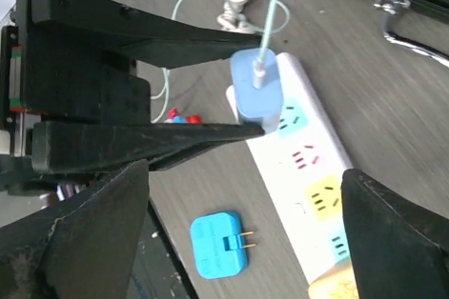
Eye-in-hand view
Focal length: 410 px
To centre the white power strip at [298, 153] in view, should the wrist camera pan right or left?
right
With y pointing up, when moving the mouse from the blue plug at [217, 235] to the white power strip, is the vertical offset positive or negative?
positive
Seen from the reverse side of a transparent slide of this photo, which side of the blue plug is the white power strip on: right or left?
left
